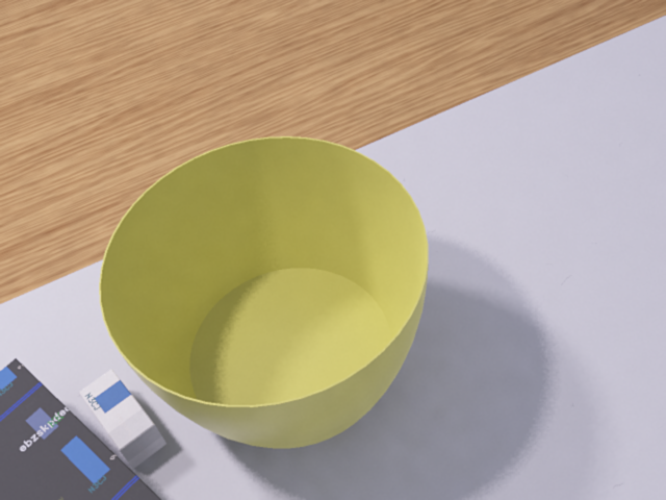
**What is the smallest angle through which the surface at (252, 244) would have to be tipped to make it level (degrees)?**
roughly 70 degrees

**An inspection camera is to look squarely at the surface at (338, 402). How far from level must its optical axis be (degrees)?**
roughly 7 degrees

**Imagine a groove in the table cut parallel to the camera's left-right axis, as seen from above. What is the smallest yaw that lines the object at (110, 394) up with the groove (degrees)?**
roughly 51 degrees

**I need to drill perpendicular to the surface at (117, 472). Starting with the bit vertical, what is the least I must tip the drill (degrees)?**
roughly 0 degrees

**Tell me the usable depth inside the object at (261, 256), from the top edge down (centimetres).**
roughly 12.3 centimetres

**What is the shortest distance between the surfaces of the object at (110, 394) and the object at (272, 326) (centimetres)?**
roughly 2.2 centimetres

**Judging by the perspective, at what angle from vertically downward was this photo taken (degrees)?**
roughly 38 degrees

